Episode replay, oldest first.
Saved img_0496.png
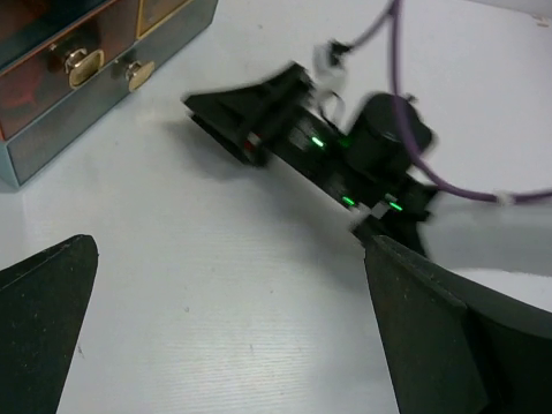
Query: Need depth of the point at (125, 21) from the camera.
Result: Roughly 38.0 cm.
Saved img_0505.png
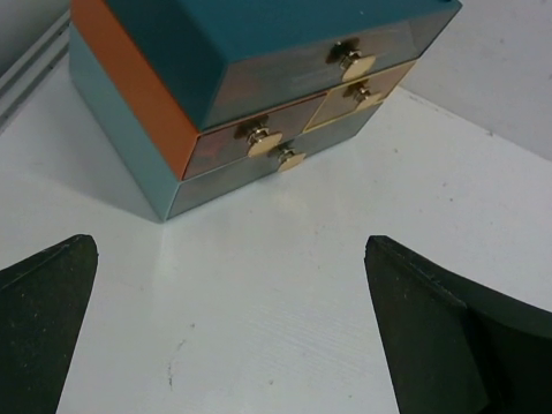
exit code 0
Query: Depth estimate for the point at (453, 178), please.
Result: Estimated at 71.1 cm.
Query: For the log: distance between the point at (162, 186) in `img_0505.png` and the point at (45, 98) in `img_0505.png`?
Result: About 20.2 cm, straight-line.
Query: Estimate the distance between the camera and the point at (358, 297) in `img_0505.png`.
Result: I'd estimate 52.7 cm.
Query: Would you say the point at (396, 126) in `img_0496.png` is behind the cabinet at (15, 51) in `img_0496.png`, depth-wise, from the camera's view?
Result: yes
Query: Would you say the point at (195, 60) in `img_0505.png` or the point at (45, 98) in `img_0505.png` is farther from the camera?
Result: The point at (45, 98) in `img_0505.png` sits farther back.
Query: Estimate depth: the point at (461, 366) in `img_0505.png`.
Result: It's about 8.7 cm away.
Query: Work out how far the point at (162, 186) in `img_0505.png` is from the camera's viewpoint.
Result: About 44.0 cm.
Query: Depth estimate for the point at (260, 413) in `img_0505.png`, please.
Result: Looks like 42.1 cm.
